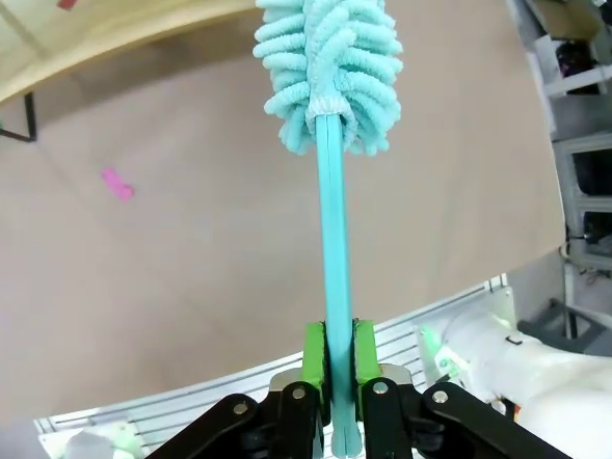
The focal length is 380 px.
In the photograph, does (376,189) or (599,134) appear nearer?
(376,189)

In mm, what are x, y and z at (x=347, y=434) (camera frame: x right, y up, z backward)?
(16, -80, -132)

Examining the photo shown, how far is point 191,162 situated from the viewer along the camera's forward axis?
46.7cm

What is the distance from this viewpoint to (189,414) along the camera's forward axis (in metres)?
0.628

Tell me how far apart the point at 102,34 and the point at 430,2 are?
48.4cm

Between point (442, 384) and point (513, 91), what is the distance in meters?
0.613

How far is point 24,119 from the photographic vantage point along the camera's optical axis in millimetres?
416

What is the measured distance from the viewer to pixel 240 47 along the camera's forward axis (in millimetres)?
466

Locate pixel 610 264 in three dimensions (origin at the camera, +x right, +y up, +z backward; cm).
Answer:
(141.5, -15.5, -134.7)

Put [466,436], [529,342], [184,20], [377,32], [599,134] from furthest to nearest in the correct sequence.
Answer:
[599,134] > [529,342] > [184,20] > [377,32] > [466,436]

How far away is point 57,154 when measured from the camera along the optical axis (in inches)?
16.98

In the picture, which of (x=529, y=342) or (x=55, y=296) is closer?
(x=55, y=296)

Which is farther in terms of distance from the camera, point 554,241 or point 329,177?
point 554,241

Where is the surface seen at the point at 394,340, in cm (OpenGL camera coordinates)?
(17.0, -21.4, -69.6)

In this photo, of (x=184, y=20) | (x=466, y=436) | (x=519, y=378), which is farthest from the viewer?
(x=519, y=378)

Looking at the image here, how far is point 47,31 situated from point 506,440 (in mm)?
445

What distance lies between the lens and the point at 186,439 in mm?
89

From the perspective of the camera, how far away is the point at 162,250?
468 millimetres

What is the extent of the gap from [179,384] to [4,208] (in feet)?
1.188

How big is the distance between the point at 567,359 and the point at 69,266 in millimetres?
733

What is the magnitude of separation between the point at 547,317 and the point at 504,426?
205.9cm

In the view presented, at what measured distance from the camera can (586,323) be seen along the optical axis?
1.726 m

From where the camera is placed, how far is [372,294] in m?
0.523
